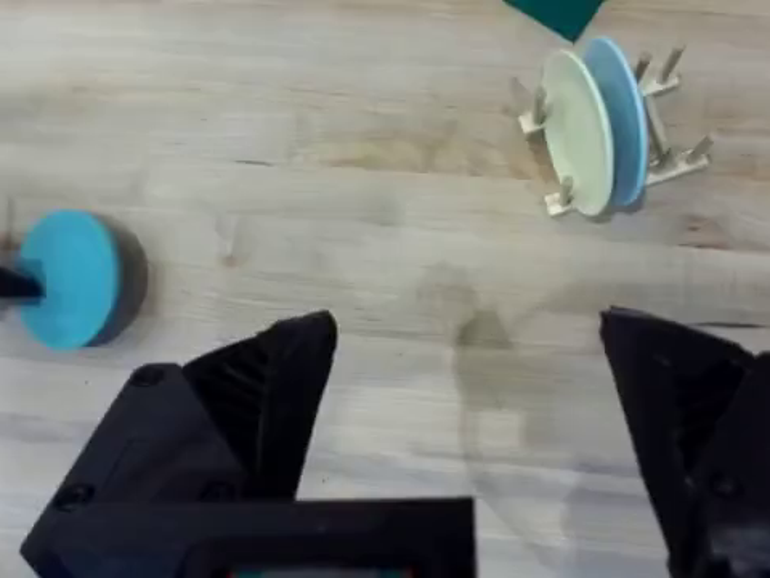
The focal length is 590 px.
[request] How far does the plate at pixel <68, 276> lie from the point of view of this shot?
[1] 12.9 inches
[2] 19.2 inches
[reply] 2
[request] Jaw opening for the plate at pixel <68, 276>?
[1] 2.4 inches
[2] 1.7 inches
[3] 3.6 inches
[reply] 3
